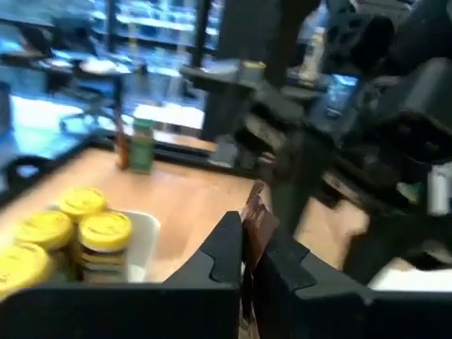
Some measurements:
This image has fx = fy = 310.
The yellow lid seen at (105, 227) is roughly 5 cm across.
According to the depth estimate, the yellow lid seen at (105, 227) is 29 cm from the camera.
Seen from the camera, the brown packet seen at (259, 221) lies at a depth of 9 cm.
